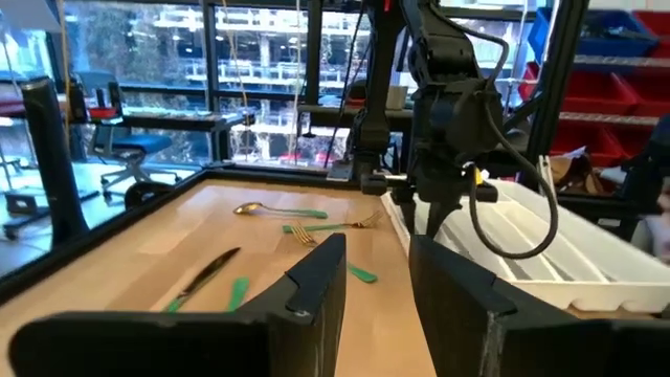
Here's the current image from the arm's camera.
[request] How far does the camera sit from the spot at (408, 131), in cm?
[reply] Estimated at 103.8 cm.
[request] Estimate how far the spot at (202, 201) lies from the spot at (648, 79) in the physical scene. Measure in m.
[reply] Estimated: 2.443 m.
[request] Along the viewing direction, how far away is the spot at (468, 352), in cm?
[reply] Close to 6.6 cm.
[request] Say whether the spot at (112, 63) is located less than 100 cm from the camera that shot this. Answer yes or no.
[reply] no
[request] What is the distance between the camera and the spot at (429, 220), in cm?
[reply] 48.0 cm.
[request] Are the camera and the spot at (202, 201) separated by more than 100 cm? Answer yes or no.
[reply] no
